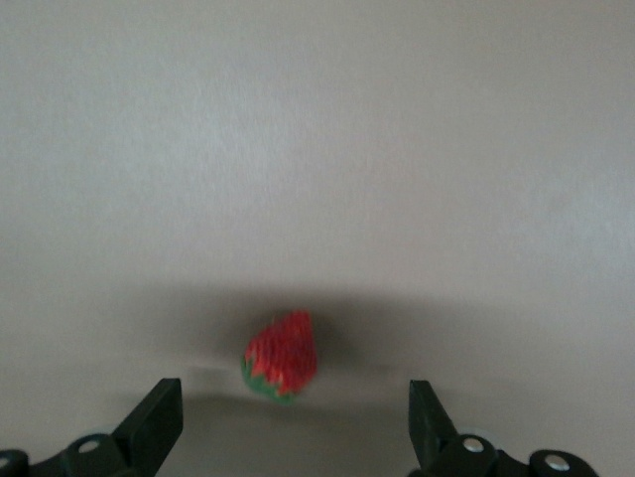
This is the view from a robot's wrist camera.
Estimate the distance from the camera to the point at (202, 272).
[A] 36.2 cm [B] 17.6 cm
[B] 17.6 cm
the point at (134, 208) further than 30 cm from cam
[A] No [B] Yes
[A] No
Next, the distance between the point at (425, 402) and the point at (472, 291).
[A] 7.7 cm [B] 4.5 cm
[A] 7.7 cm
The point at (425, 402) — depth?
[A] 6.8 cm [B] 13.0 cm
[B] 13.0 cm
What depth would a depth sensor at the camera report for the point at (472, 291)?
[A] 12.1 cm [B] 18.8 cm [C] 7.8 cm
[B] 18.8 cm
